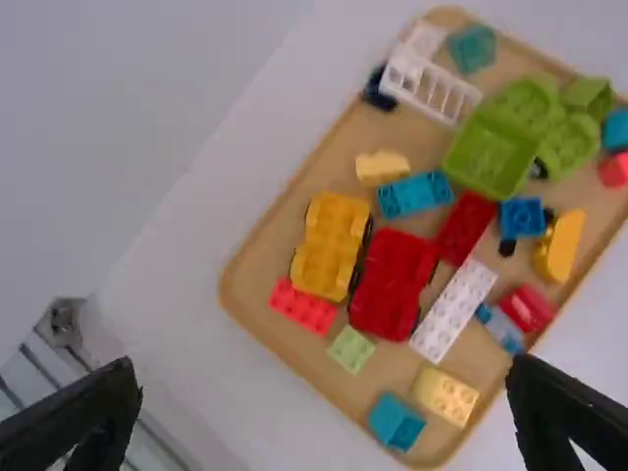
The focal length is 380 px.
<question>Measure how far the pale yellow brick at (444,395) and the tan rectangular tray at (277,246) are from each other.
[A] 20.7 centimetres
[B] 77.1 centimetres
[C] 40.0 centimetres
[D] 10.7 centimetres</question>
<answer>A</answer>
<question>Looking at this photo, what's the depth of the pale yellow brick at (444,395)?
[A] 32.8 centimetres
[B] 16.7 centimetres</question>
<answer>A</answer>
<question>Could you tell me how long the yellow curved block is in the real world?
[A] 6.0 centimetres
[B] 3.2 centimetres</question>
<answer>A</answer>
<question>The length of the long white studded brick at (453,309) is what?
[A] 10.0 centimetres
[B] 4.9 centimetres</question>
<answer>A</answer>
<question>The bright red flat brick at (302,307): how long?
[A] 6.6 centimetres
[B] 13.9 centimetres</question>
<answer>A</answer>
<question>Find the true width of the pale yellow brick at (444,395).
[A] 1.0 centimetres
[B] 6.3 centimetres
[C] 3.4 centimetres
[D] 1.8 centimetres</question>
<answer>C</answer>
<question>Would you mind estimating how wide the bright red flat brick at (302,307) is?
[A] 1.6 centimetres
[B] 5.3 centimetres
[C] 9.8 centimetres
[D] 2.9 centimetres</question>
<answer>D</answer>
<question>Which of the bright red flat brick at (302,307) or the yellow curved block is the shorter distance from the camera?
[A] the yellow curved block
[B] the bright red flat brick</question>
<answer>A</answer>
